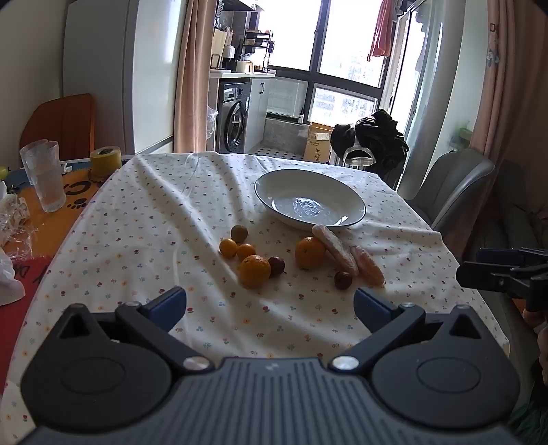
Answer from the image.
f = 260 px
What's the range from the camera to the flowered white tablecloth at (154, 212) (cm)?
40.2 cm
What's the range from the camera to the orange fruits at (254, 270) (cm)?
29.8 cm
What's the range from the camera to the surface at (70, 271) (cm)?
26.3 cm
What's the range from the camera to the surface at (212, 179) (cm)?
52.8 cm
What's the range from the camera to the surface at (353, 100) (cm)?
256.3 cm
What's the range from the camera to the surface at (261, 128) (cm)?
277.0 cm
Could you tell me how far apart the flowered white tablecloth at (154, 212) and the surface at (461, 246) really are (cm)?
152.6 cm
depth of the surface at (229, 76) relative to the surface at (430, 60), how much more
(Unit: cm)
43.6 cm
